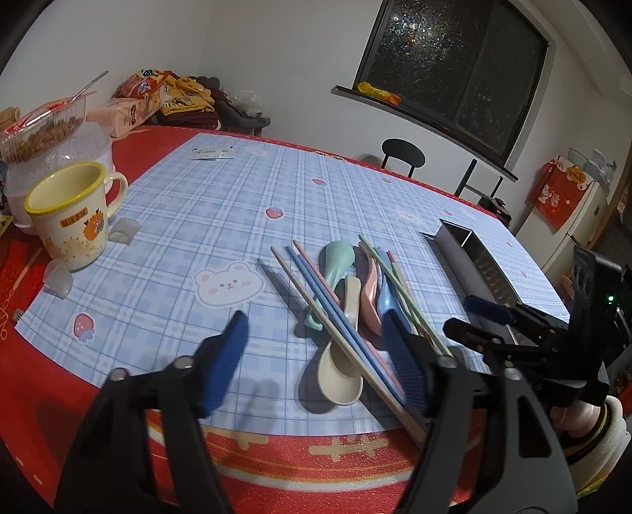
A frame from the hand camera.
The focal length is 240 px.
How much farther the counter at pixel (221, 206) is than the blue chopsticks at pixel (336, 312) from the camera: 10.6 centimeters.
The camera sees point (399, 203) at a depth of 49.6 centimeters.
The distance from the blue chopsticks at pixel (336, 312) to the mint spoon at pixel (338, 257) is 7.9 centimeters.
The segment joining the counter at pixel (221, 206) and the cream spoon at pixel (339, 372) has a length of 25.5 centimeters.
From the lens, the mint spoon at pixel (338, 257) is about 26.8 centimeters away.
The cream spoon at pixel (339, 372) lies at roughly 17.6 centimeters from the camera.
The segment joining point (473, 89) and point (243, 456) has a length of 197.7 centimeters.
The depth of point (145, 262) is 20.3 centimeters.
